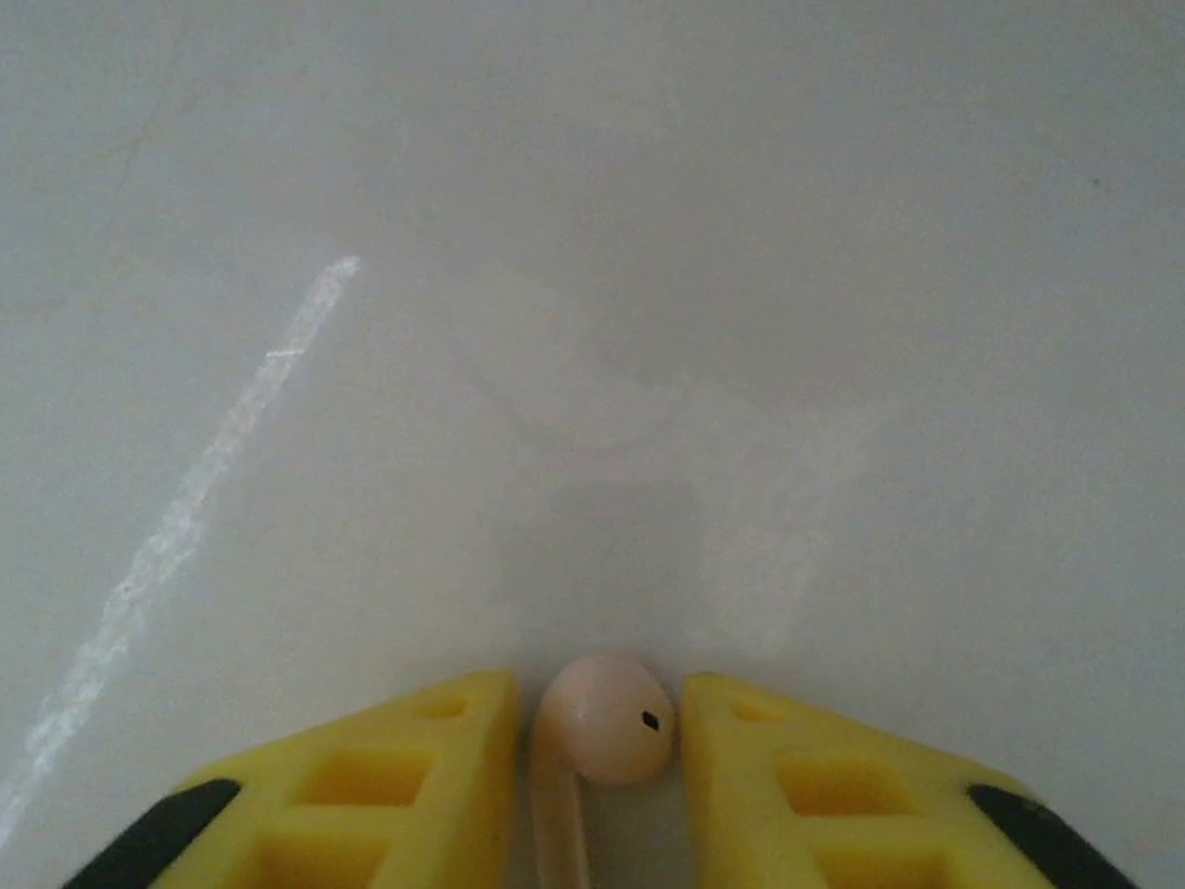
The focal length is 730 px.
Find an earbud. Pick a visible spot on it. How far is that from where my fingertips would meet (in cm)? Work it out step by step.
Where the fingertips would meet: at (599, 704), depth ≈ 9.4 cm
Earbud: at (602, 730), depth ≈ 8.5 cm
Ahead = object depth - fingertip depth = 8.5 - 9.4 = -0.9 cm
Right of the fingertips ≈ 0.0 cm
Down from the fingertips ≈ 0.0 cm
Total distance = sqrt(ahead^2 + right^2 + down^2) = sqrt((-0.9)^2 + 0.0^2 + 0.0^2) = 0.9 cm
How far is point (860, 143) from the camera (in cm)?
10.8
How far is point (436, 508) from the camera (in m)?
0.101
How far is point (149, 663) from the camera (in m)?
0.098
